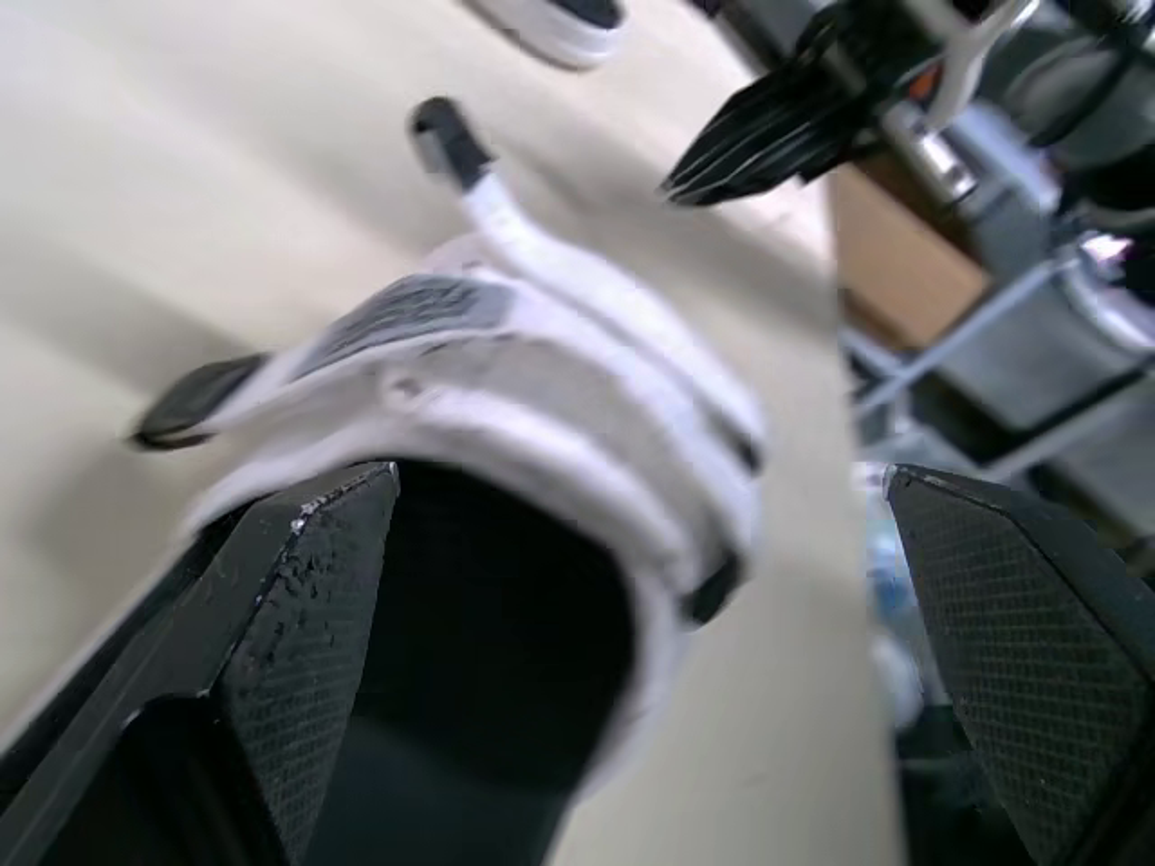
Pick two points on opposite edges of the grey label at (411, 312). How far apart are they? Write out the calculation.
Physical span ≈ 3.3 cm
Opposite edges: (326, 335), (506, 288)
Span in pixels = √((506 − 326)² + (335 − 288)²) = 186 px
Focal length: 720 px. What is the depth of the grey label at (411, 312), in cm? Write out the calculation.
Depth = focal length × physical span / span in pixels = 720 × 3.3 / 186 = 12.8 cm
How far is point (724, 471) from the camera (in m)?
0.125
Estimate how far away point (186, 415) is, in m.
0.132
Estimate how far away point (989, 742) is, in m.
0.077
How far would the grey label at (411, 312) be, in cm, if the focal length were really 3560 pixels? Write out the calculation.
Depth = focal length × physical span / span in pixels = 3560 × 3.3 / 186 = 63.2 cm
